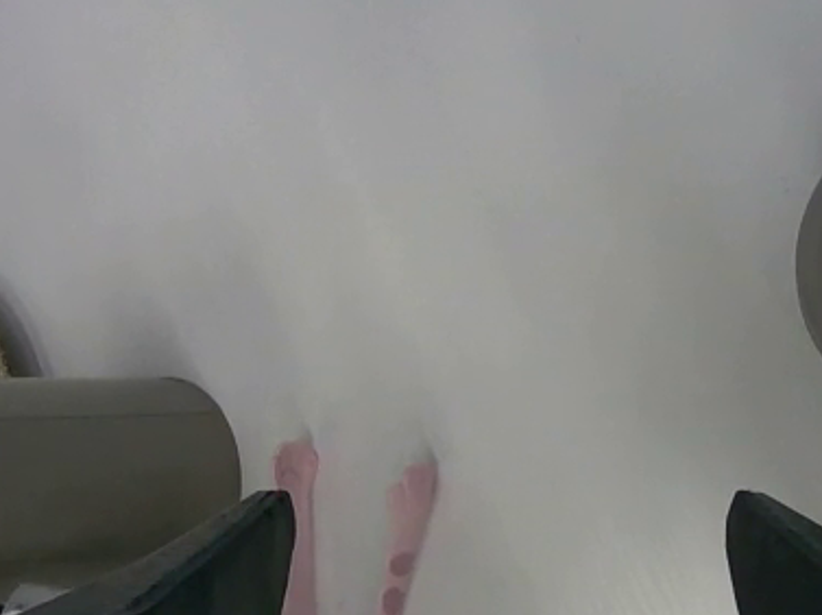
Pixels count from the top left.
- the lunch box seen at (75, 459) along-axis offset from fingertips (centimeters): 13
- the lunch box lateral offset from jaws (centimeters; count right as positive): -18
